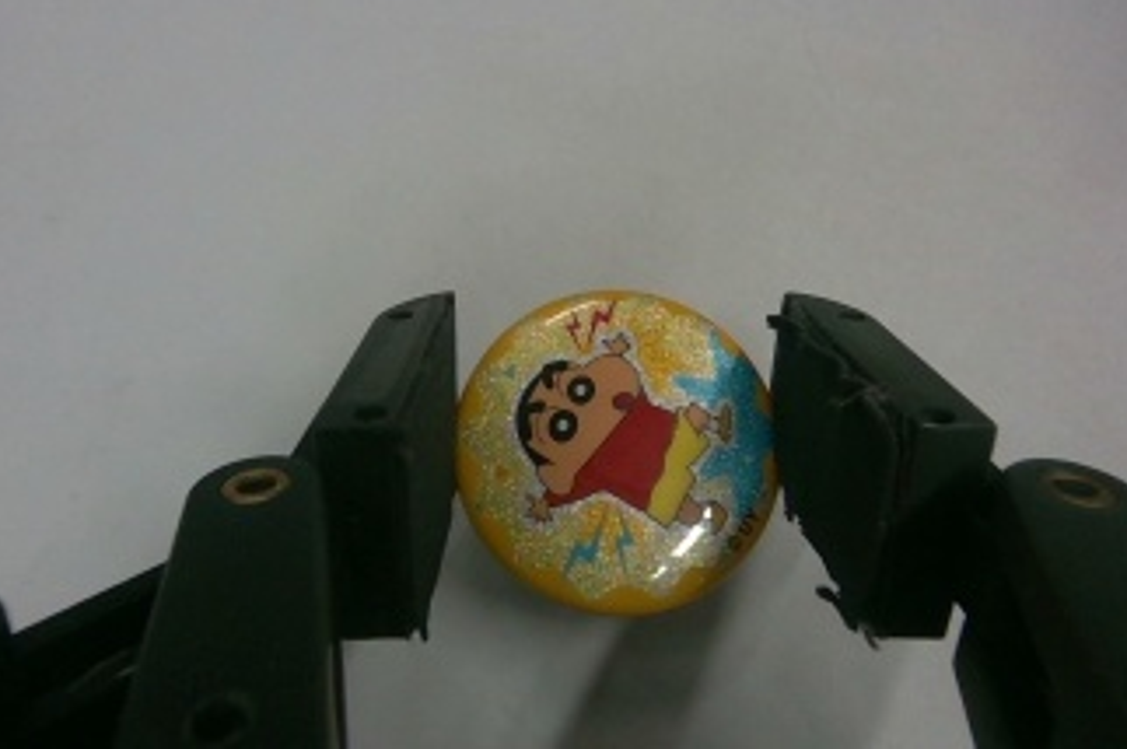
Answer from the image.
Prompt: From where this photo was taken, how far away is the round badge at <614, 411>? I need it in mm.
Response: 90 mm from the camera.

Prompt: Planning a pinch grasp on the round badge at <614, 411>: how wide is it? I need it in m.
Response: The round badge at <614, 411>: about 0.037 m.

